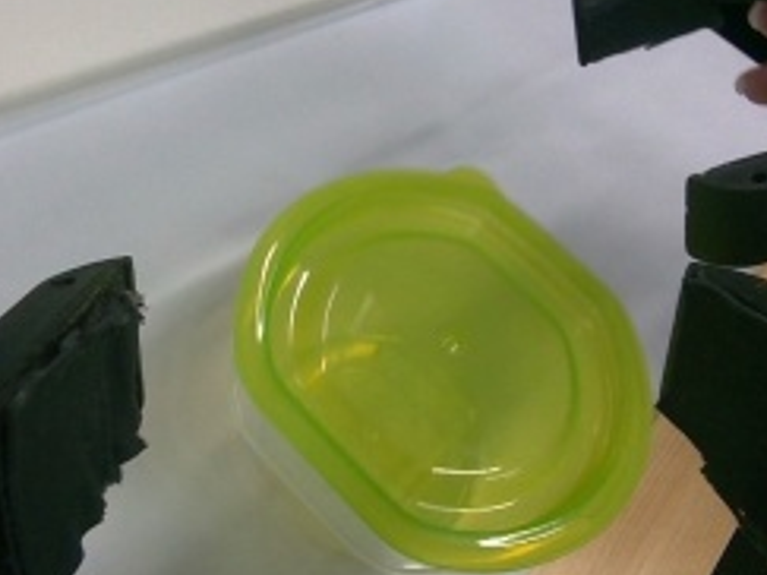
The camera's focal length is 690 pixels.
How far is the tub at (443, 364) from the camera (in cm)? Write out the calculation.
Real size ≈ 10.1 cm
Edge pixels: (277, 217), (594, 535)
Size in pixels = √((594 - 277)² + (535 - 217)²) = 449 px
Depth = focal length × real size / size in pixels = 690 × 10.1 / 449 = 15.5 cm
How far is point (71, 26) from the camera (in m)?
0.257
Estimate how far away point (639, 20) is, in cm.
19.5
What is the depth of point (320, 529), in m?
0.192
